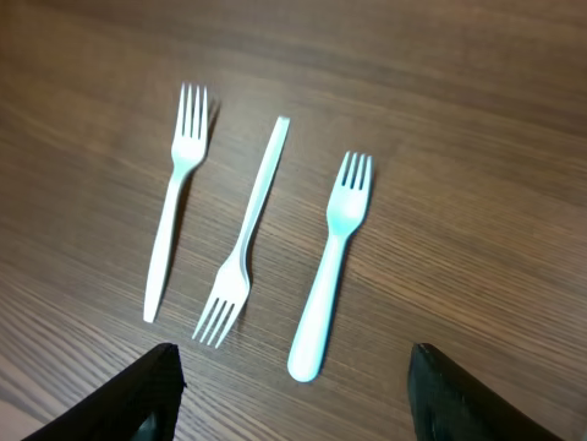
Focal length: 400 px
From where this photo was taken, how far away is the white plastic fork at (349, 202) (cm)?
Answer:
27.3
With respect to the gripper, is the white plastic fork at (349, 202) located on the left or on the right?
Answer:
right
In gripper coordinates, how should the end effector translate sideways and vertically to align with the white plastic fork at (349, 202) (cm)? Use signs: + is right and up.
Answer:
[3.5, -3.7]
